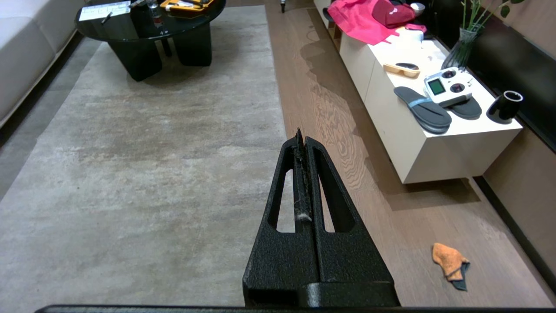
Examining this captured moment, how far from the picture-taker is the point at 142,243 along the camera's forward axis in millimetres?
1215

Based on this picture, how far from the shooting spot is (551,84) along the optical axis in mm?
1004

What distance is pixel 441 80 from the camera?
1152mm

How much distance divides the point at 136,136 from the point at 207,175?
1.813 feet

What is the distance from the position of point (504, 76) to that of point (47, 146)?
2.33 meters

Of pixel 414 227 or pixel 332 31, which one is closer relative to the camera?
pixel 414 227

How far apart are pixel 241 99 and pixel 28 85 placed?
4.370 feet

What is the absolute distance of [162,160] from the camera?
151.8 centimetres

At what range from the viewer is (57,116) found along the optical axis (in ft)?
5.80

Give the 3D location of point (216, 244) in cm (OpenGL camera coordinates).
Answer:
(-26.2, -34.9, -120.6)

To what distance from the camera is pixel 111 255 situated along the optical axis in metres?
1.18

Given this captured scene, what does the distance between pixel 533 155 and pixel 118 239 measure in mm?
1736

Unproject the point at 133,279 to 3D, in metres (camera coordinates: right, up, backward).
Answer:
(-0.574, -0.466, -1.123)

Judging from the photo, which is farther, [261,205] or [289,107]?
[289,107]

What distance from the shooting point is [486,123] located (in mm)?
1075

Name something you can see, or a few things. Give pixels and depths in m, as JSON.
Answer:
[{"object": "cloth", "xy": [449, 264], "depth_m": 1.094}]

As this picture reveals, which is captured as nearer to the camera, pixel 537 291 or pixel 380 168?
pixel 537 291

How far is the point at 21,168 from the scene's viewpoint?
1.50 metres
